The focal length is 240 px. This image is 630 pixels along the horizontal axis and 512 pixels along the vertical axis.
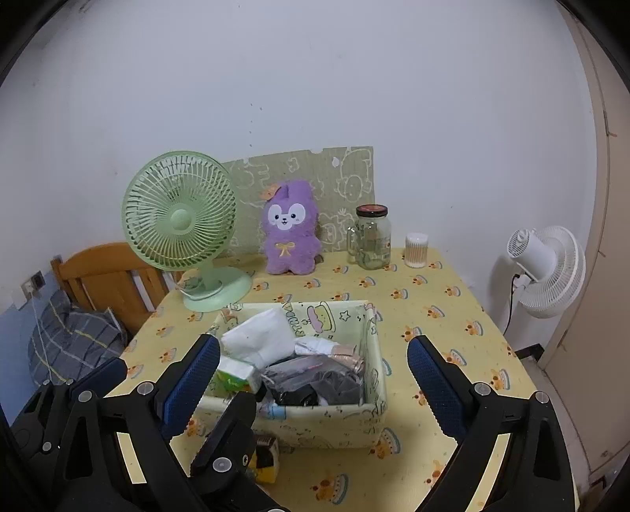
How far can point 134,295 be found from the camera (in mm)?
750

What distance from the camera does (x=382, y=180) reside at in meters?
0.57

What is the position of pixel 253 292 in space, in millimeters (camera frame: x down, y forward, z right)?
(49, 531, -134)

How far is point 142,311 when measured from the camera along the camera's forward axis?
78.4 centimetres

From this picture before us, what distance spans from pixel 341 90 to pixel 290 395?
622mm

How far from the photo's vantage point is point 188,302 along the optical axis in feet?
1.62

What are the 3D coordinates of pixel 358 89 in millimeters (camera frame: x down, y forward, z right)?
(-440, 466, 110)

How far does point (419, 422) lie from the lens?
0.22 m

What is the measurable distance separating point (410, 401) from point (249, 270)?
1.603 feet

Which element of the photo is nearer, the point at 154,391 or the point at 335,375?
the point at 154,391

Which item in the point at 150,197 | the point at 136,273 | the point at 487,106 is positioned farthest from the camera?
the point at 136,273

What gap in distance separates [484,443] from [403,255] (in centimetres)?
60.4

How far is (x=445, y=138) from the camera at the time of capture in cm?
50.5

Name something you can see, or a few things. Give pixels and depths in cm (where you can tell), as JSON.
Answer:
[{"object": "purple plush rabbit", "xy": [289, 229], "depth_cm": 54.2}, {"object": "yellow fabric basket", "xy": [339, 423], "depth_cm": 17.5}, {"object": "white fan", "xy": [547, 268]}, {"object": "white folded cloth", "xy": [258, 335], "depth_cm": 28.8}, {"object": "green desk fan", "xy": [181, 225], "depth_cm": 34.8}]

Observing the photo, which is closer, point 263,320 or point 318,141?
point 263,320

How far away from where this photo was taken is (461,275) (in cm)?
68.8

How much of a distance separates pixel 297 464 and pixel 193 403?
0.20 m

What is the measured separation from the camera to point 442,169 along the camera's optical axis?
54.5cm
